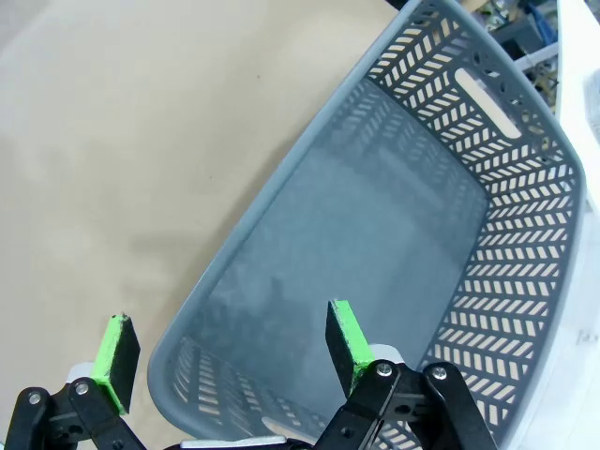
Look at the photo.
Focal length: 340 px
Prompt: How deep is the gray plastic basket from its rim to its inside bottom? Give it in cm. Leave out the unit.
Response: 11.7

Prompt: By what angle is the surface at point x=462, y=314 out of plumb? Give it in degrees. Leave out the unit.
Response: 3

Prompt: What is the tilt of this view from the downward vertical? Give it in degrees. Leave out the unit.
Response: 21

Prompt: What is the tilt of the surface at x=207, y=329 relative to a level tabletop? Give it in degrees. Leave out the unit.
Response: 2

